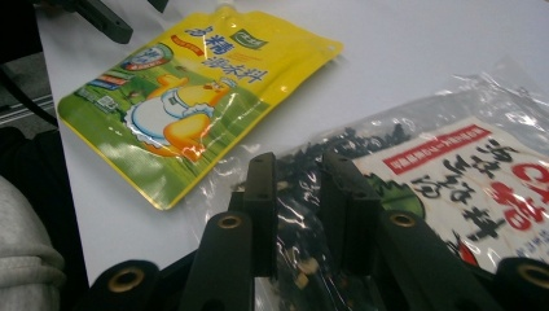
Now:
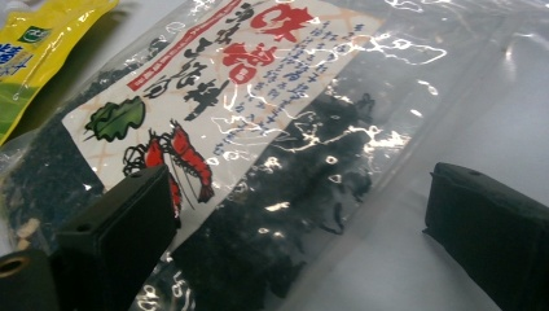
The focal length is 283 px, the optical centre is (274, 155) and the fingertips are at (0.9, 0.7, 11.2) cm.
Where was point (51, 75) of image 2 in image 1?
[280, 99]
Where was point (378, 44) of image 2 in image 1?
out of view
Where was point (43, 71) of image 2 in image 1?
[273, 92]
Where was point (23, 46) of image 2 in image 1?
[236, 45]
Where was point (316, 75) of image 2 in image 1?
out of view
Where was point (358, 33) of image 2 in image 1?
out of view
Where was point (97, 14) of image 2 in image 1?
[322, 59]
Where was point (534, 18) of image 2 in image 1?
out of view
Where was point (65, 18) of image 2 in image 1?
[276, 38]
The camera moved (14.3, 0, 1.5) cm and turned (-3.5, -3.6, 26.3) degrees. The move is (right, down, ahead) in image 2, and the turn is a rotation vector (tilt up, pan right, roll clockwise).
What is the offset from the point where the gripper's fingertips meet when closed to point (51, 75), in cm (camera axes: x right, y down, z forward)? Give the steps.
Same point in image 1: (280, 99)
Lens distortion: small
With the camera's turn undone = (280, 99) rotated by (3.5, 3.6, -26.3) degrees = (268, 81)
Disparity in x = 268 - 51 = 217 px
Pixels from centre = 268 - 274 = -6 px
Depth = (focal length * move right - pixels from centre * move ahead) / disparity = (283 * 14.3 - (-6) * 1.5) / 217 = (4046.9 - (-9)) / 217 = 4055.9 / 217 = 18.7 cm
Right of the camera: about -14.9 cm
Down from the camera: about -5.3 cm
Offset = (right, down, depth) - fingertips = (-14.9, -5.3, 18.7) - (0.9, 0.7, 11.2) = (-15.8, -6.0, 7.5) cm
Is that point where the fingertips would close? no
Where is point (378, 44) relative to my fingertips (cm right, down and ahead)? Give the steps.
Same point in image 1: out of view, so can't triangulate
Depth: about 12.6 cm
Right of the camera = (x - centre x) * depth / focal length = (378 - 274) * 12.6 / 283 = 4.6 cm
Down from the camera = (y - centre y) * depth / focal length = (44 - 155) * 12.6 / 283 = -4.9 cm
Offset = (right, down, depth) - fingertips = (4.6, -4.9, 12.6) - (0.9, 0.7, 11.2) = (3.7, -5.6, 1.4) cm
Is that point where the fingertips would close? no
